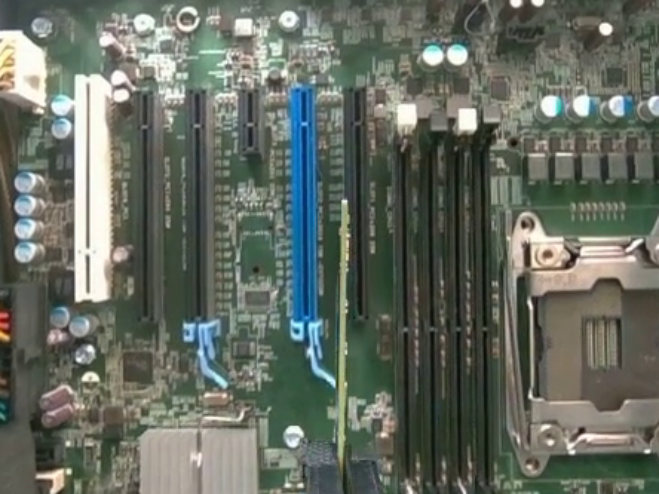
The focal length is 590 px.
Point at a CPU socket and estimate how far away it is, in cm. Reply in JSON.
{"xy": [610, 376], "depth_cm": 22.7}
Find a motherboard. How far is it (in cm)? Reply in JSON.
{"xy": [505, 128], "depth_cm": 23.2}
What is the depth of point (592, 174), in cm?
22.5
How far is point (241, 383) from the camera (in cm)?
23.1
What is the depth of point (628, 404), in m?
0.223
